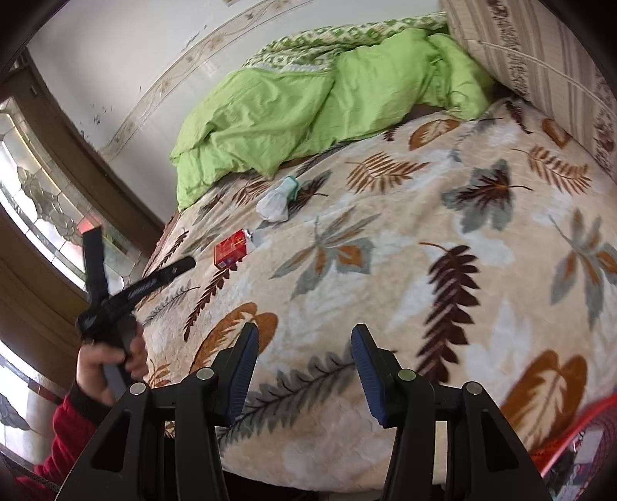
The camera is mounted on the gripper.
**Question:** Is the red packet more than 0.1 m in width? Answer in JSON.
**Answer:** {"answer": false}

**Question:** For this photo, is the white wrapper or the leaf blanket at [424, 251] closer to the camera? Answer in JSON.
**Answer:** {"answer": "leaf blanket"}

